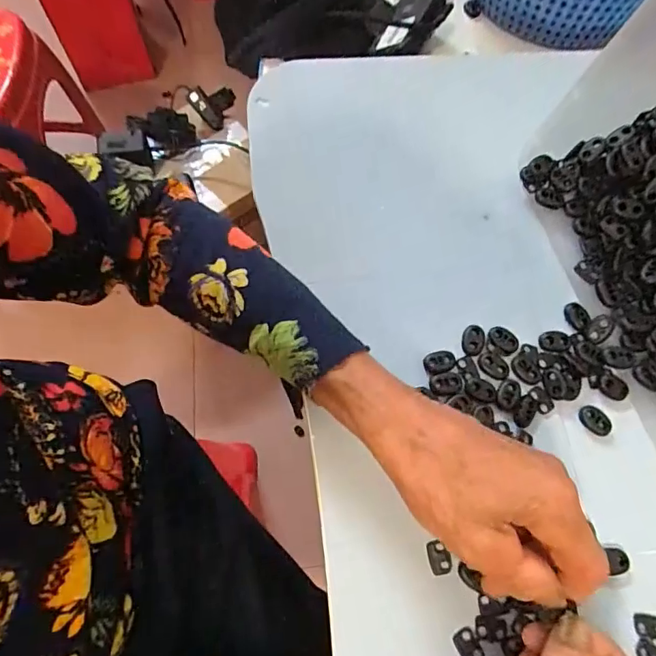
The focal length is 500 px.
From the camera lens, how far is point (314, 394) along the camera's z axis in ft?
0.917

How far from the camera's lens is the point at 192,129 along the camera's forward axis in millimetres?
884

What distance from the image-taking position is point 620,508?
0.316 m

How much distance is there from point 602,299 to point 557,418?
9.3 cm

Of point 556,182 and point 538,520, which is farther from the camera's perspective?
point 556,182

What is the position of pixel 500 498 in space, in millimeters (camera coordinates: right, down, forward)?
(76, 76, 220)

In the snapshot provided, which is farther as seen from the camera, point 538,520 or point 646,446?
point 646,446

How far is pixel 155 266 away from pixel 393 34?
14.13 inches

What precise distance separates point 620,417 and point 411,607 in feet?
0.608

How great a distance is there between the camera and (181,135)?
89.7 centimetres

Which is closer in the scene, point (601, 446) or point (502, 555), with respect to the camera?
point (502, 555)

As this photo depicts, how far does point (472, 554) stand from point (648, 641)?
0.518 feet

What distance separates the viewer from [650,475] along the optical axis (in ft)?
1.063

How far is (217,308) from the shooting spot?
292 mm

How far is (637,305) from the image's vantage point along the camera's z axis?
34.6 centimetres

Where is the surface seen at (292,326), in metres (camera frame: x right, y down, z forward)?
(-0.019, -0.001, 0.271)

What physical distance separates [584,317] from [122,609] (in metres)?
0.381

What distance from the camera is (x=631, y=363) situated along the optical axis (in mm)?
338

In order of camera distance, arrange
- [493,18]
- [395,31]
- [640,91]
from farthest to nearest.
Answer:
1. [493,18]
2. [395,31]
3. [640,91]

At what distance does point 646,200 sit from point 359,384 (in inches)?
10.30

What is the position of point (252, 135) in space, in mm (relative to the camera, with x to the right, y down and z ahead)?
(-69, -178, 459)

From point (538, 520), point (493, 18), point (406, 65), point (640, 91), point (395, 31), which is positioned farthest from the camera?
point (493, 18)
